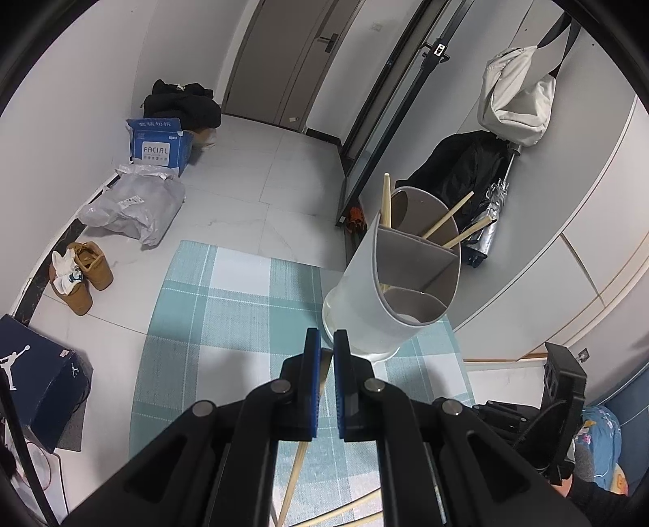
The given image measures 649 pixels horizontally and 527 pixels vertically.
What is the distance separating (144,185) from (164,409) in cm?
87.9

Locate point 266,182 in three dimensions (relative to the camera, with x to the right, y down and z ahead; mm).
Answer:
(-314, -512, 1256)

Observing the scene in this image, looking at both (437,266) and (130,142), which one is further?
(130,142)

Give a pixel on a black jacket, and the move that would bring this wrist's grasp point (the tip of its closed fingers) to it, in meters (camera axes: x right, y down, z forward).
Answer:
[463, 170], offset (0.300, -0.266, 0.318)

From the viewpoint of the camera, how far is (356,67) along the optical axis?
1.585m

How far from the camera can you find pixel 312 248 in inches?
41.25

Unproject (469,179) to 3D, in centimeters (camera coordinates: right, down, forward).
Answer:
(31.2, -21.2, 44.6)

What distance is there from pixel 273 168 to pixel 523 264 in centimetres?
137.1

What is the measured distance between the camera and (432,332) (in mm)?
369

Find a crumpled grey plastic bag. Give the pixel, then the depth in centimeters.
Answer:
[134, 206], 61.1 centimeters

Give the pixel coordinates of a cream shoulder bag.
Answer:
(516,95)

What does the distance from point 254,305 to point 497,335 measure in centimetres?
75.6

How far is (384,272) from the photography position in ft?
0.801

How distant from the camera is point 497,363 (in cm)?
90.7

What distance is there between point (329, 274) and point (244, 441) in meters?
0.306

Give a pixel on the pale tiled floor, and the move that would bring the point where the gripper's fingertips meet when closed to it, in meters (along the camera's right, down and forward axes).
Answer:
(259, 178), offset (-0.353, -0.574, 1.130)

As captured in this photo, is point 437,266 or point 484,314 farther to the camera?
point 484,314

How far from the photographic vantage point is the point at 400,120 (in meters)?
0.803

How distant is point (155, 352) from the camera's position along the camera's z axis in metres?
0.194

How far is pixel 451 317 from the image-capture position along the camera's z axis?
23.43 inches

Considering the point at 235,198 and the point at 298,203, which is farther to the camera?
the point at 298,203
